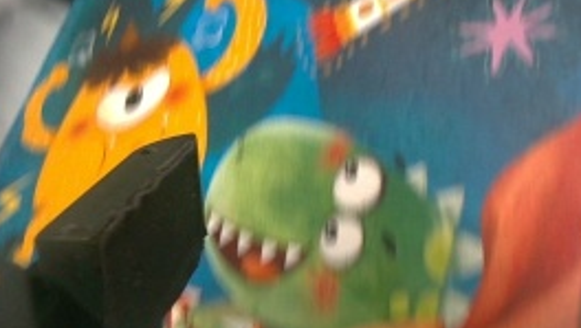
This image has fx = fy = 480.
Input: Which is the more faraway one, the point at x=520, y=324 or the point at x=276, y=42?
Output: the point at x=276, y=42
